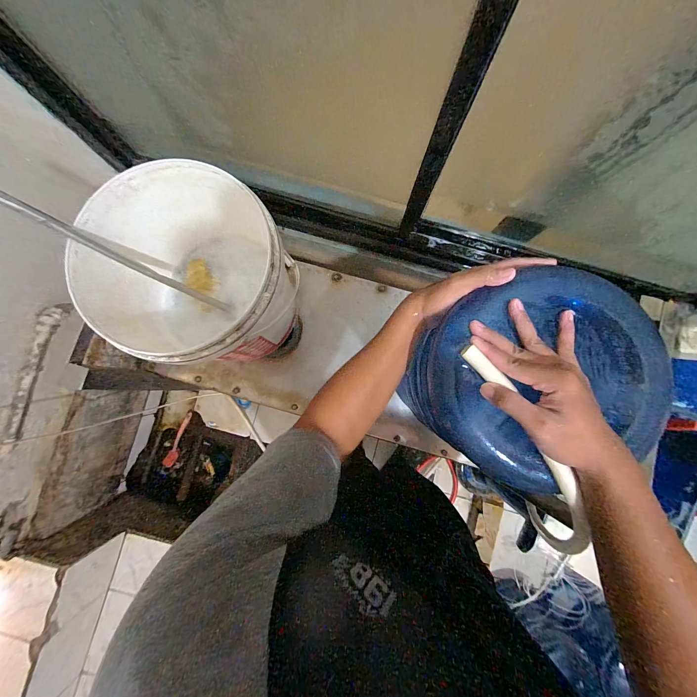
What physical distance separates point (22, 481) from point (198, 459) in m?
0.657

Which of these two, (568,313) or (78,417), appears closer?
(568,313)

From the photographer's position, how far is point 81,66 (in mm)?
515

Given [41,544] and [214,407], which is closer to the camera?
[41,544]

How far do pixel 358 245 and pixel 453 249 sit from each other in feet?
0.758

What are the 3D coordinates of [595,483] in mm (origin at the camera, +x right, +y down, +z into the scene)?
(228, 124, 278)

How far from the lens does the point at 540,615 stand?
28.63 inches

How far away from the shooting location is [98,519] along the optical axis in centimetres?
112.4

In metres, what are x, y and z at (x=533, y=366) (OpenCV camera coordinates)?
(0.178, 0.017, 0.290)

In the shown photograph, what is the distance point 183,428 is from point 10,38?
1281 millimetres

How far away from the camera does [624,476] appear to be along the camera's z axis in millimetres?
269

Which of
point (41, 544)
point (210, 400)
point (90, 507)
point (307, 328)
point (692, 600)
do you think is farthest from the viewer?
point (210, 400)

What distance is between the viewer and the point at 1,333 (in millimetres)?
741

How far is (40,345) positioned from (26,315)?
90 millimetres

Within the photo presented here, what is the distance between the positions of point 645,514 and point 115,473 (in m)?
1.520

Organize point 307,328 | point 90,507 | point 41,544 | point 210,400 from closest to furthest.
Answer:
1. point 307,328
2. point 41,544
3. point 90,507
4. point 210,400

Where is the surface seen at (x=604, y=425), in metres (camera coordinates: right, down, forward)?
(0.240, 0.072, 0.283)

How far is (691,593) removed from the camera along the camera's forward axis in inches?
10.06

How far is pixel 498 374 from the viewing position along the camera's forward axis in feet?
1.031

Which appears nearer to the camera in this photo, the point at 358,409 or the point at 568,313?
the point at 568,313

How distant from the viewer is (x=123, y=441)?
1.172m

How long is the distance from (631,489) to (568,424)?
8.0 cm

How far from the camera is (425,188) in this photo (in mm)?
538
